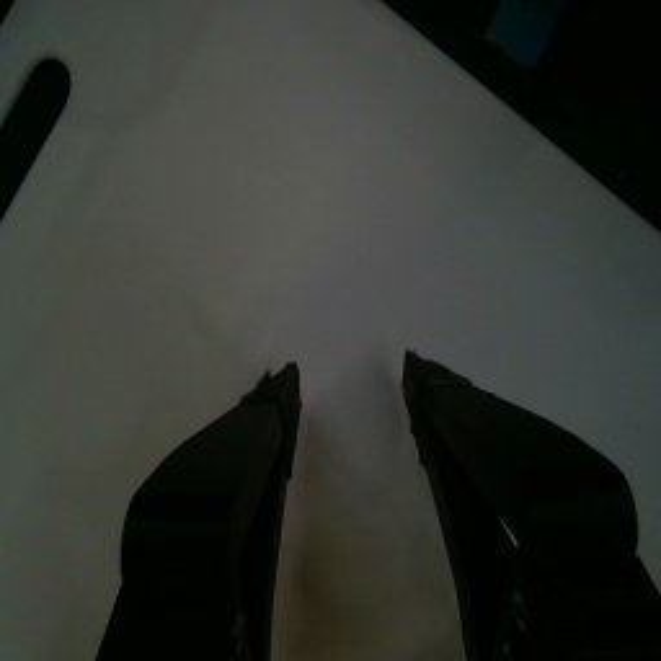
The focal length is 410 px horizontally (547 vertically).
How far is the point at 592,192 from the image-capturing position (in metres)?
0.163

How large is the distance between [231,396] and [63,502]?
75mm

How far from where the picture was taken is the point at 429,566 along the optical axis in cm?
15.1

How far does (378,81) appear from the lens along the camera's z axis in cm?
16.9

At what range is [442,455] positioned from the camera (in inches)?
4.67

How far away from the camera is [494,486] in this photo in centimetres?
8.0

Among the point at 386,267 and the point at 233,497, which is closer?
the point at 233,497

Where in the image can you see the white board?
(388, 207)

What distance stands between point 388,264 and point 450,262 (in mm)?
25

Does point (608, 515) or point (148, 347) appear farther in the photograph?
point (148, 347)

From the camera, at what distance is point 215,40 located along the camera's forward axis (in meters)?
0.174

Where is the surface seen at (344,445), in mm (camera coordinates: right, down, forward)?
(6, 33, 157)

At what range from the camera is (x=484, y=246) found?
0.161 meters

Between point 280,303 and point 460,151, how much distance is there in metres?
0.087

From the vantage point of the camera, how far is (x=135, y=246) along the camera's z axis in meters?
0.168

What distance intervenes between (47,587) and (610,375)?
0.228 metres

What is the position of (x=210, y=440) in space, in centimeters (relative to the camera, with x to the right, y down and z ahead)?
(-2.7, 1.9, 9.3)
